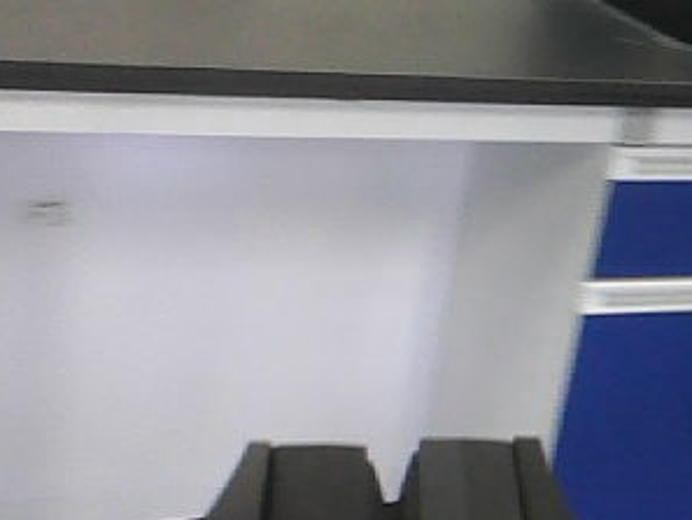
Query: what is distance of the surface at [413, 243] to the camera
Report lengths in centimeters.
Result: 149.5
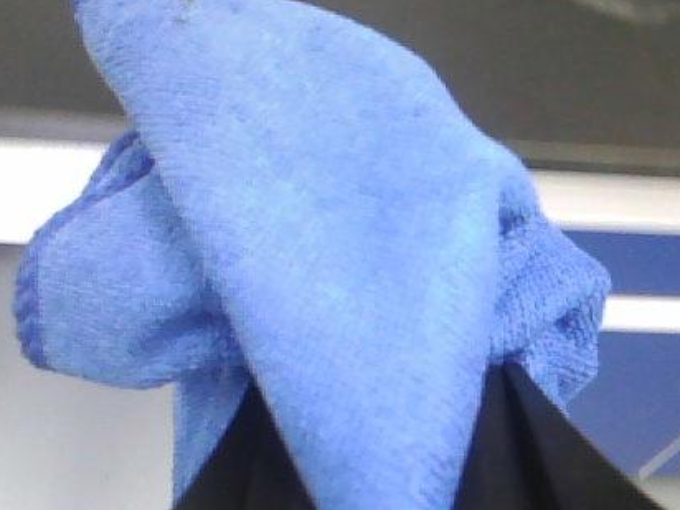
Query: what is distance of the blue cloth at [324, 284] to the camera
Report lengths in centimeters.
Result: 10.3
